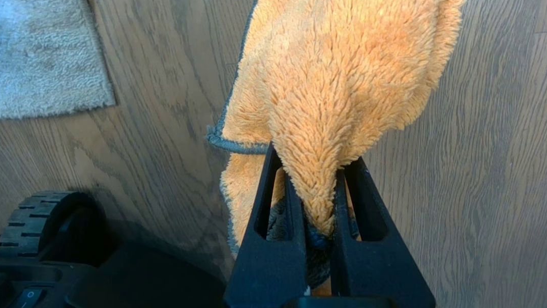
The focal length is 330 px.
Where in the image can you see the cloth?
[343, 67]

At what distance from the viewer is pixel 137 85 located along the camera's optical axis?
43.8 centimetres

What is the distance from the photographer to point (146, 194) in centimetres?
51.4

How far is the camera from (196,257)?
0.563 meters

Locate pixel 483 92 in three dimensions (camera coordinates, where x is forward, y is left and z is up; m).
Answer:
(0.403, -0.265, 0.077)

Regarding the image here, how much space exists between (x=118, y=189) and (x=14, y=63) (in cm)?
21.1

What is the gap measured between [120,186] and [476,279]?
1.981ft

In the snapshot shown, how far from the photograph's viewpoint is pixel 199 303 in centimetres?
49.3

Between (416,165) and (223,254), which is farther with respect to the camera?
(223,254)

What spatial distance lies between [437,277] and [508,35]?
0.385 meters

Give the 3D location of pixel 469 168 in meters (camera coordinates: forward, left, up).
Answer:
(0.450, -0.276, -0.020)

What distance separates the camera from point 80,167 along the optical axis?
0.499 metres

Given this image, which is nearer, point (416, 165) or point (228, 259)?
point (416, 165)

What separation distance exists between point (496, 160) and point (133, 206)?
1.791 ft

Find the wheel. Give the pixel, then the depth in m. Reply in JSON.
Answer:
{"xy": [33, 216], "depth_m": 0.426}

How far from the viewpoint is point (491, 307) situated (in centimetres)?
57.3

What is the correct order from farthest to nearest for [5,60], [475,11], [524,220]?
[524,220], [5,60], [475,11]

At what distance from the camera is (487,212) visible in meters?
0.483

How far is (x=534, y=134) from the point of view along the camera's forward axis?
42.8 centimetres
